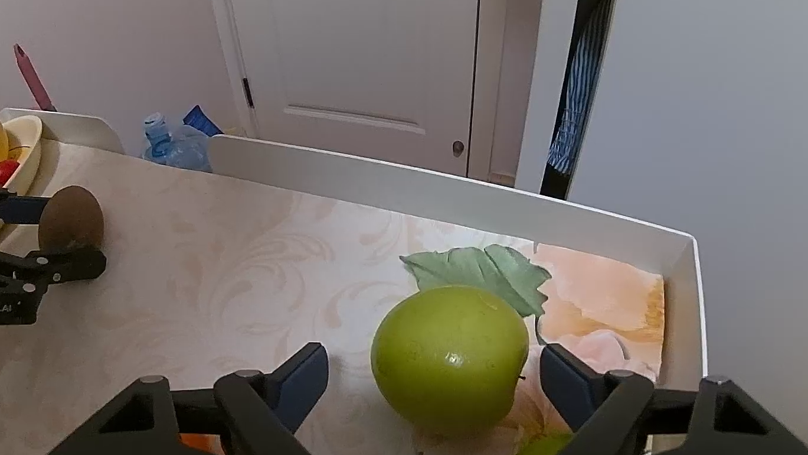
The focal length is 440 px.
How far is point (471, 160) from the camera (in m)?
1.276
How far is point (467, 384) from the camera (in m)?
0.131
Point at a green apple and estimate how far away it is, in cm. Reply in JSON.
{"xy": [449, 351], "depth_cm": 13.4}
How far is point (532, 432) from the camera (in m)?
0.160
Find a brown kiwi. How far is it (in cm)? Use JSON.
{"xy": [72, 217], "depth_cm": 19.5}
